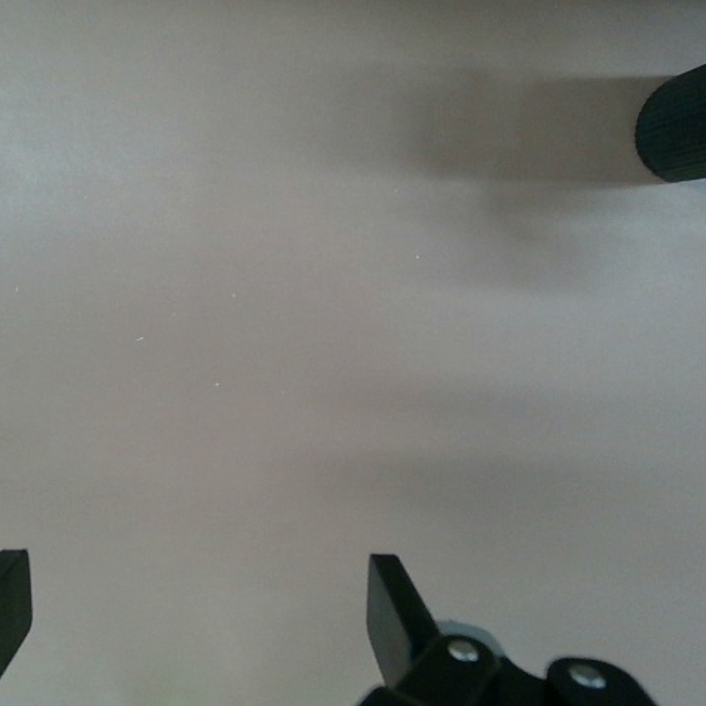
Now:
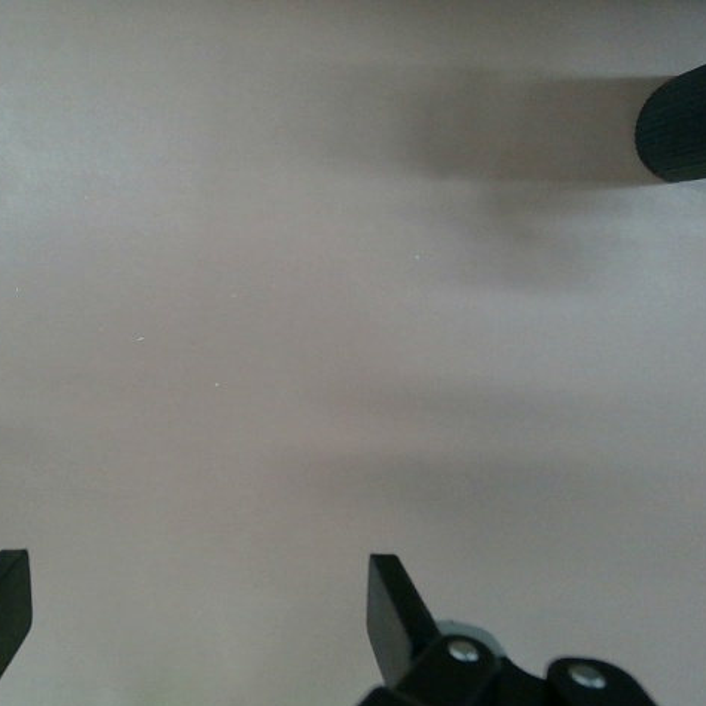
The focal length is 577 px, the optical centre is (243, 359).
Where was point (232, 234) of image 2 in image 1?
[232, 233]
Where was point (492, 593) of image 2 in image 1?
[492, 593]
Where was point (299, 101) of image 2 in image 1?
[299, 101]
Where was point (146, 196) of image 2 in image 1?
[146, 196]
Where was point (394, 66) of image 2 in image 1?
[394, 65]
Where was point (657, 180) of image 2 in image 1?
[657, 180]
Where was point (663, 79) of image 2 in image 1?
[663, 79]
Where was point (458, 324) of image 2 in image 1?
[458, 324]
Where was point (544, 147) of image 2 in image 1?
[544, 147]
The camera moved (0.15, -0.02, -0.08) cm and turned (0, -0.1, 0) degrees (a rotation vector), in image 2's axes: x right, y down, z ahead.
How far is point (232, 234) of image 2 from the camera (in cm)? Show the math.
Match in image 1: (232, 233)
Lens distortion: small
Without the rotation = (232, 233) rotated by (0, 0.1, 0) degrees = (233, 233)
Shift in x = 233 - 232 = 1 px, too small to triangulate
Depth: about 55.7 cm
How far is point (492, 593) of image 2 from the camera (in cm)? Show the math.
Match in image 1: (492, 593)
Lens distortion: small
Without the rotation = (492, 593) rotated by (0, 0.1, 0) degrees = (493, 593)
Shift in x = 493 - 492 = 1 px, too small to triangulate
Depth: about 62.9 cm
